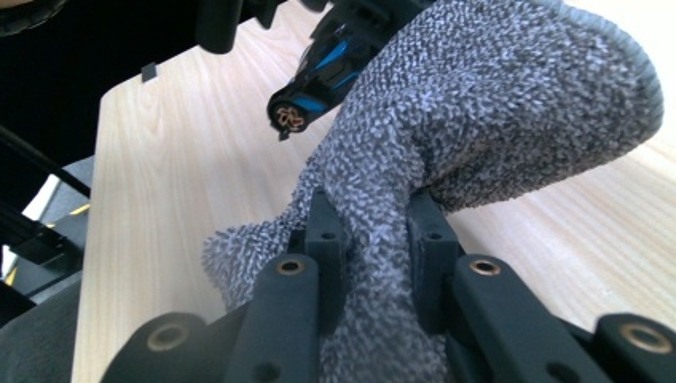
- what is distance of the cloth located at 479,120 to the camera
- 8.2 cm
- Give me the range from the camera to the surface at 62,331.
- 29.1 cm
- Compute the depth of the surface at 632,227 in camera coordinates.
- 17.7 cm
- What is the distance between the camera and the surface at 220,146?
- 31.9 cm
